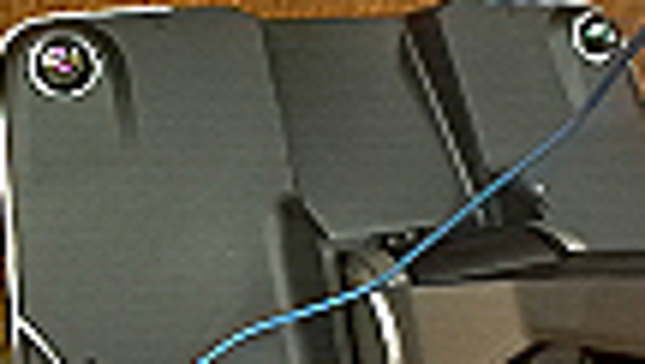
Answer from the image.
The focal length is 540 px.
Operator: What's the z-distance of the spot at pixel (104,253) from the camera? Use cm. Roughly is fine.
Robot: Roughly 39 centimeters
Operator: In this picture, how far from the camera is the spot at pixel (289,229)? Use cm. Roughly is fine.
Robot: Roughly 43 centimeters
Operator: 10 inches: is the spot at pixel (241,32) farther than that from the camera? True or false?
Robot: True
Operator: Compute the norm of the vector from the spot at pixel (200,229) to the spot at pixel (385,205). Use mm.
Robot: Roughly 179 millimeters
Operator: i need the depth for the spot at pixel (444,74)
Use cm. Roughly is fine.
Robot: Roughly 57 centimeters
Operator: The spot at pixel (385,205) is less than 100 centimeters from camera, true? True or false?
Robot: True
